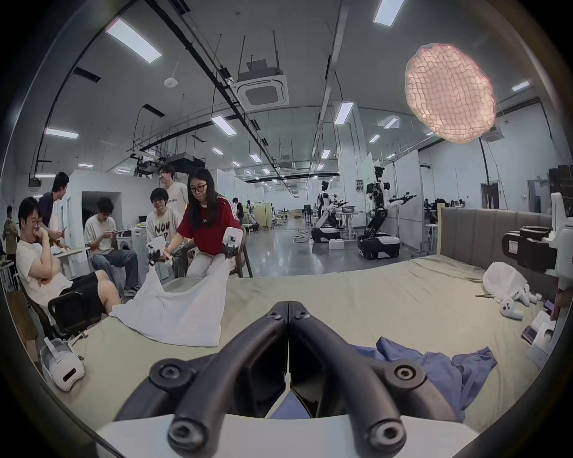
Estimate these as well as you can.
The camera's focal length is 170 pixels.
camera range to the surface at column 282, row 217: 7.5 m
the surface at column 310, row 124-the surface at column 415, row 182 closer to camera: The surface at column 415, row 182
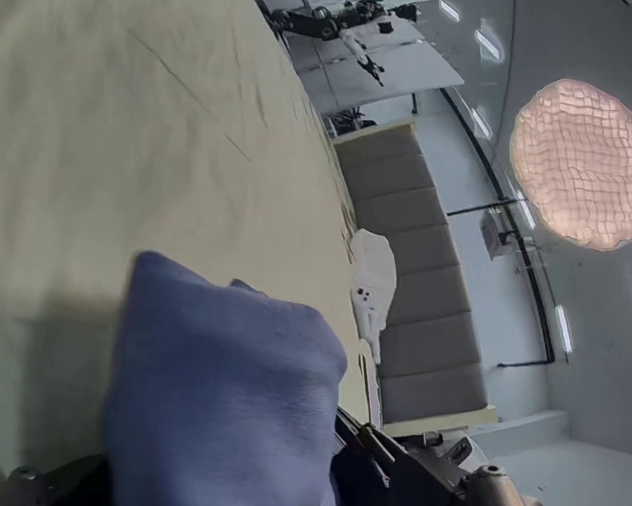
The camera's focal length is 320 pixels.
camera range to the surface at column 493, row 292: 6.1 m
the surface at column 488, row 475-the surface at column 495, row 163 closer to camera: The surface at column 488, row 475
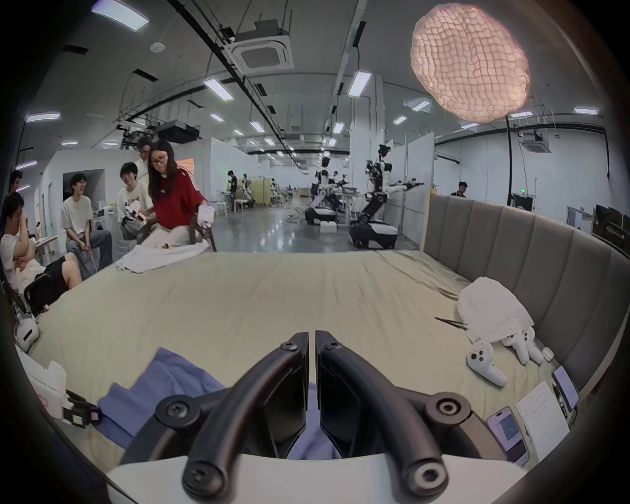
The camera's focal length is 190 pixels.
camera range to the surface at column 431, row 150: 2.0 m
the surface at column 384, row 335-the surface at column 176, row 359 closer to camera: The surface at column 176, row 359
